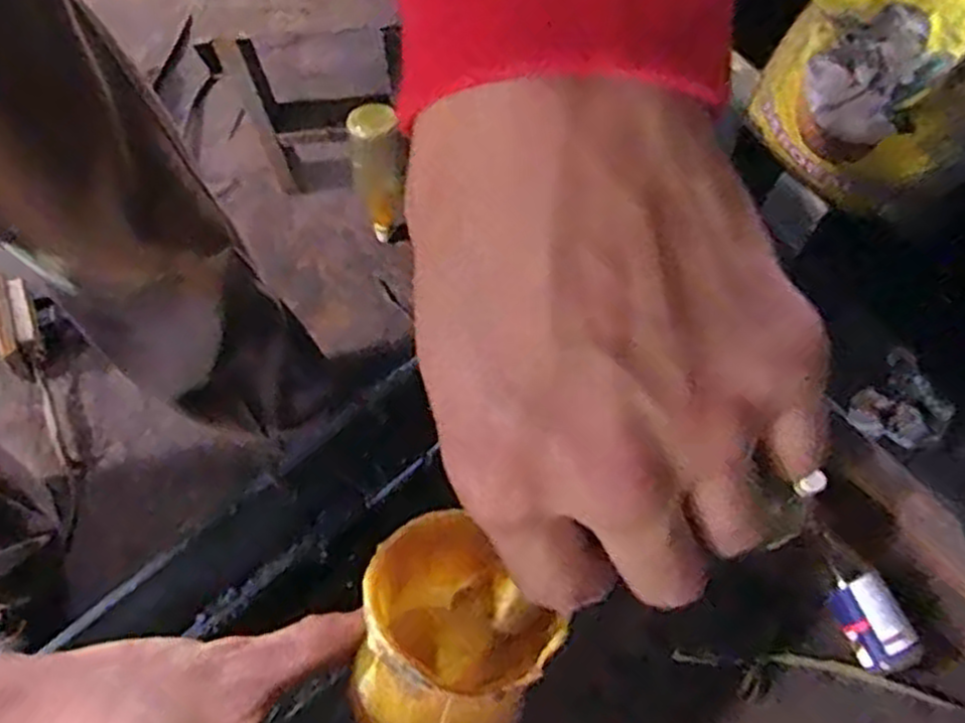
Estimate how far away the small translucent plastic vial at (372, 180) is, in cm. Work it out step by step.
Edges: (372, 102), (387, 242)
True size ≈ 17.7 cm
Apparent size = √((387 − 372)² + (242 − 102)²) = 141 px
Focal length ≈ 790 px
Distance from the camera = focal length × true size / apparent size = 790 × 17.7 / 141 = 99.2 cm
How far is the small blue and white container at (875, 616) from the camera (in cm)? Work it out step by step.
Edges: (838, 574), (893, 672)
True size ≈ 11.9 cm
Apparent size = √((893 − 838)² + (672 − 574)²) = 112 px
Distance from the camera = focal length × true size / apparent size = 790 × 11.9 / 112 = 83.9 cm
